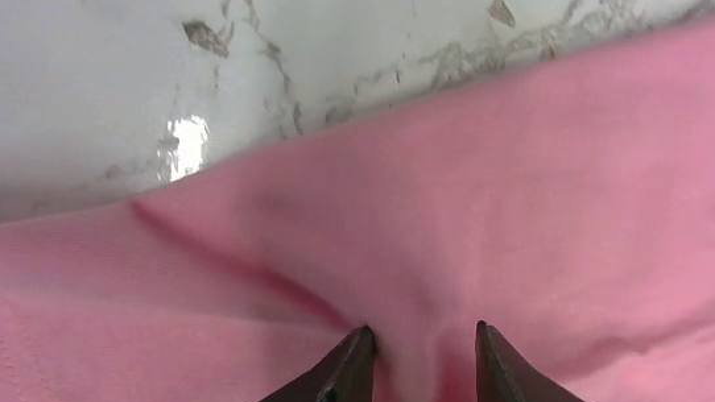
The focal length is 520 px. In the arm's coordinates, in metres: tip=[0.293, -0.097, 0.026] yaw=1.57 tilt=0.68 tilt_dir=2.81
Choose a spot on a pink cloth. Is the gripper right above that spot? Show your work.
Pink cloth: pixel (627, 203)
Spot straight below the gripper: (407, 319)
Gap right in the image ≈ 0.079 m
Gap up in the image ≈ 0.035 m
Image right, in the arm's axes = (cos(yaw), sin(yaw)) = (cos(1.57), sin(1.57)) = (0.001, 1.000)
Image up, in the arm's axes = (-sin(yaw), cos(yaw)) = (-1.000, 0.001)
Move = gap right × image right + gap up × image up = 0.079 × (0.001, 1.000) + 0.035 × (-1.000, 0.001) = (-0.035, 0.079) m
Goal = tip + move = (0.293, -0.097) + (-0.035, 0.079) = (0.258, -0.018) m
Distance to move = √((-0.035)² + 0.079²) = 0.086 m
Lined up (within 0.02 m)? 0.086 ≥ 0.02, so no
